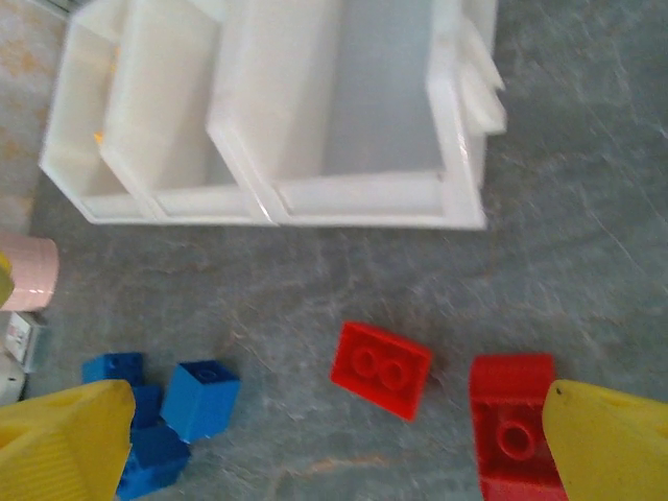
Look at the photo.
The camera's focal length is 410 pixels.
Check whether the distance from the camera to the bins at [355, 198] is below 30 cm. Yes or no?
yes
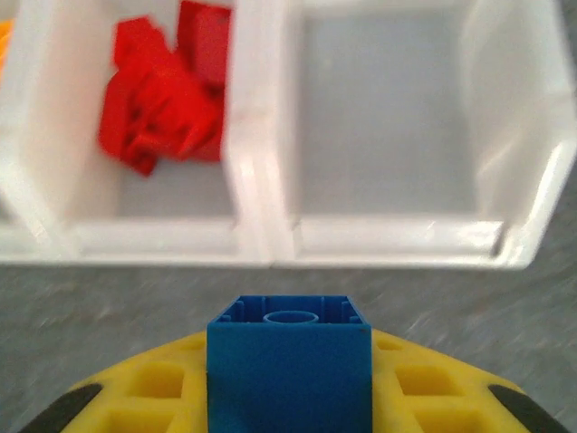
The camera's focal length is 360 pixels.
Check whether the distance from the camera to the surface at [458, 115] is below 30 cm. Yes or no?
yes
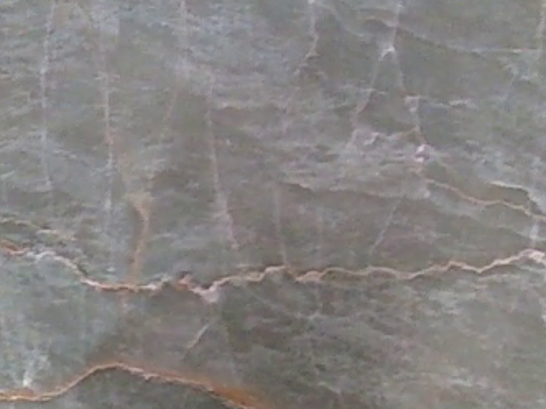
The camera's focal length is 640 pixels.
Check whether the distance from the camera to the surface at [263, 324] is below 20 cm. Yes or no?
yes
